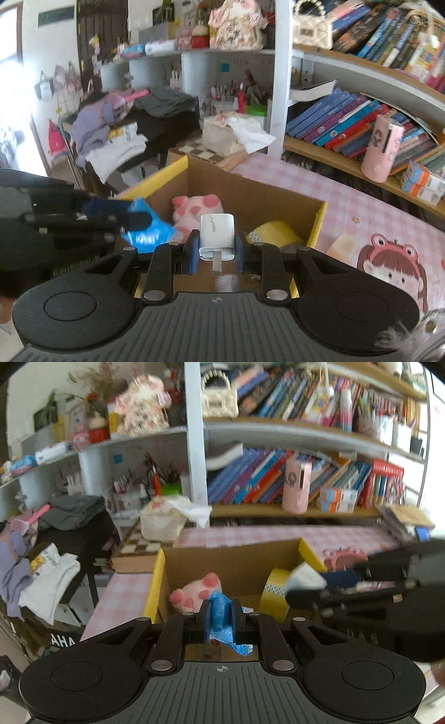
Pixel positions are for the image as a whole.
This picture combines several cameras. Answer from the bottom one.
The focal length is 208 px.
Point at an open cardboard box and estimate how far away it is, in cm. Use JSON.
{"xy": [222, 557], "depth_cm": 33.7}
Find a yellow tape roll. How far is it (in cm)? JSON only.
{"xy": [273, 592], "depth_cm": 29.6}
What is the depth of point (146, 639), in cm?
8.1
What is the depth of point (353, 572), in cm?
15.5
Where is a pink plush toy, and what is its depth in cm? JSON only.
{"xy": [199, 591], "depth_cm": 30.1}
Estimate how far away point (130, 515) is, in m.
0.72
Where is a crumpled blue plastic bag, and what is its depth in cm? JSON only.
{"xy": [220, 612], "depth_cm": 13.2}
